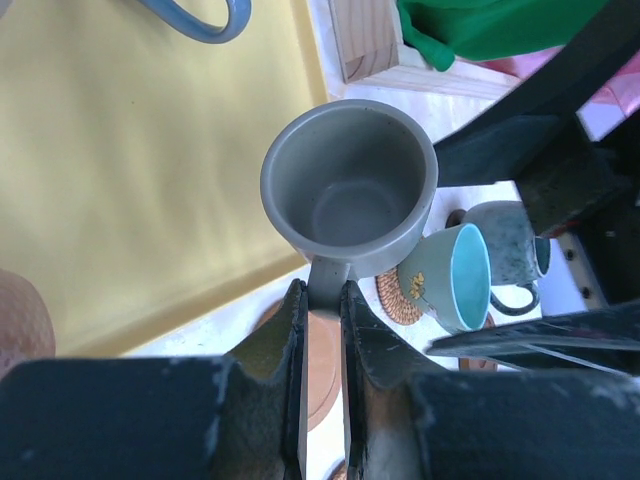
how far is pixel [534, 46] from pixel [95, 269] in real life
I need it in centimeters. Around 33.8 cm.
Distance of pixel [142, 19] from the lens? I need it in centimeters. Around 19.2 cm.
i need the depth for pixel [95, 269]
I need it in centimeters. Around 17.0 cm.
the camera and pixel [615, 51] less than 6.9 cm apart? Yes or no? No.
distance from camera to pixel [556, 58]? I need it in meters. Around 0.165 m.
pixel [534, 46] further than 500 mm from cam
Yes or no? No.
